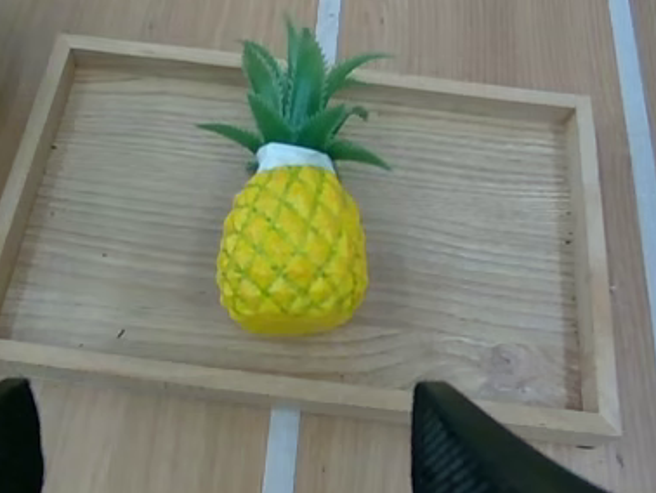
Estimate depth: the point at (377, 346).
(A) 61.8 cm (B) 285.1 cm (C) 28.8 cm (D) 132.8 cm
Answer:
C
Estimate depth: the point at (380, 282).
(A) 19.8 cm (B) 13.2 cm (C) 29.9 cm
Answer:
C
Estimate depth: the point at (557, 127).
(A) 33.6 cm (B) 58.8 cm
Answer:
A
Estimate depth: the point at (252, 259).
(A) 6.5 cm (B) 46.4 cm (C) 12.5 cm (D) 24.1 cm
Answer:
D
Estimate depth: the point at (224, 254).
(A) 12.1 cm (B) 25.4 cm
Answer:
B
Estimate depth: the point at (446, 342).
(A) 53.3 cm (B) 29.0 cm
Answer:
B
